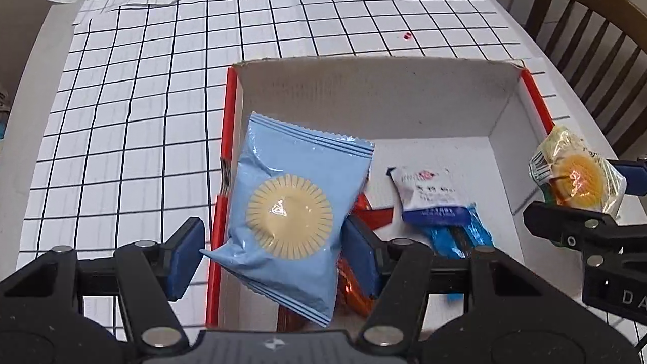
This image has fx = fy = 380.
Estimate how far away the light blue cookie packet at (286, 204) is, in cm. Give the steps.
Real size: about 7.4 cm
Opposite edges: (264, 294), (306, 128)
Size in the image = sqrt((306 - 264)^2 + (294 - 128)^2) = 171 px
Distance from the camera = focal length * real size / size in the image = 380 * 7.4 / 171 = 16.4 cm
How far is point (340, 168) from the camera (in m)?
0.162
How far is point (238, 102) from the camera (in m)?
0.312
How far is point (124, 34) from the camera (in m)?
0.533
